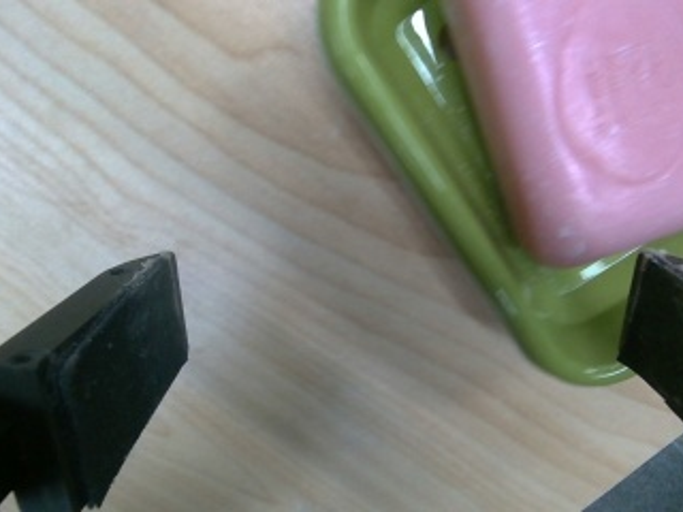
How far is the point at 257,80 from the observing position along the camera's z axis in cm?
13.1

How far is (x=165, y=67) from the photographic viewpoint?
132 mm

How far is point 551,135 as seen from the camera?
0.319 ft

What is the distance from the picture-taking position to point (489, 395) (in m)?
0.16

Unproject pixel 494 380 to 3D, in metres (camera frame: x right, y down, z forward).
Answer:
(0.054, 0.044, 0.161)

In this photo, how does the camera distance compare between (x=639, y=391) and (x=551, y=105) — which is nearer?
(x=551, y=105)

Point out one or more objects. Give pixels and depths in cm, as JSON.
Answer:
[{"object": "shallow green plastic soap dish", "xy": [385, 105], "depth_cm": 9.7}]

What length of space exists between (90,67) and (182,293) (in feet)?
0.23

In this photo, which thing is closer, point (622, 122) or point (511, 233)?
point (622, 122)

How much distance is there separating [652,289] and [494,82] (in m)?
0.05

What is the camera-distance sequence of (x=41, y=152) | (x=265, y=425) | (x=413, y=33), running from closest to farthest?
1. (x=413, y=33)
2. (x=41, y=152)
3. (x=265, y=425)

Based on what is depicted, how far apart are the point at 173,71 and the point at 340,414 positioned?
0.12 meters

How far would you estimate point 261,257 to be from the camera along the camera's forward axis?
0.15 metres

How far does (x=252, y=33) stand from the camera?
0.417ft

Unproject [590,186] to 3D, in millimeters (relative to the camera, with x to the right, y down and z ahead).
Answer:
(55, -15, 98)

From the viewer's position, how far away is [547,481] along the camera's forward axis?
6.88 inches

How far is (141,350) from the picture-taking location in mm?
80

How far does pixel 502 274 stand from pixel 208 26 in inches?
4.00
